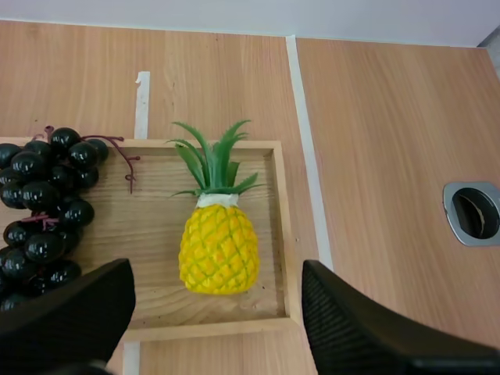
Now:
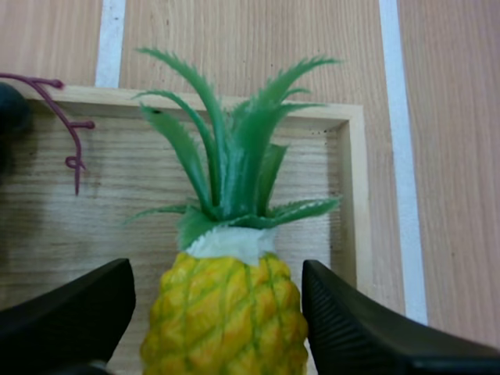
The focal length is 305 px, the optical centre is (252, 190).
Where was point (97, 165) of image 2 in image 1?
[139, 180]
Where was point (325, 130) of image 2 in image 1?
[263, 156]
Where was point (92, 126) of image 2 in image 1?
[138, 159]
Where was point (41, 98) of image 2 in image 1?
[113, 146]
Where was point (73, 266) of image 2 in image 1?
[128, 233]
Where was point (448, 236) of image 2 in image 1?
[341, 211]
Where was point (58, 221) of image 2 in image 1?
[119, 210]
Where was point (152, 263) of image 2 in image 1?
[171, 230]
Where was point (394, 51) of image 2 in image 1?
[302, 111]
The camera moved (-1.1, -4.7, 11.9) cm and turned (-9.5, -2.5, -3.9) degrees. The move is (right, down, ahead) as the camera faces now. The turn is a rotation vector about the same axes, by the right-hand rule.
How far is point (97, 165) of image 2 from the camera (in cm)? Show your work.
Same point in image 1: (139, 180)
Lens distortion: small
Without the rotation = (139, 180) rotated by (9.5, 2.5, 3.9) degrees = (154, 122)
Disparity in x = 154 - 97 = 57 px
Pixels from centre = 154 - 252 = -98 px
Depth = (focal length * move right - pixels from centre * move ahead) / disparity = (305 * (-1.1) - (-98) * 11.9) / 57 = (-335.5 - (-1166.2)) / 57 = 830.7 / 57 = 14.6 cm
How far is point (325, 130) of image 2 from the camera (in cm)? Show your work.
Same point in image 1: (263, 156)
Lens distortion: small
Without the rotation = (263, 156) rotated by (9.5, 2.5, 3.9) degrees = (281, 105)
Disparity in x = 281 - 325 = -44 px
Pixels from centre = 281 - 252 = 29 px
Depth = (focal length * move right - pixels from centre * move ahead) / disparity = (305 * (-1.1) - 29 * 11.9) / (-44) = (-335.5 - 345.1) / (-44) = -680.6 / (-44) = 15.5 cm
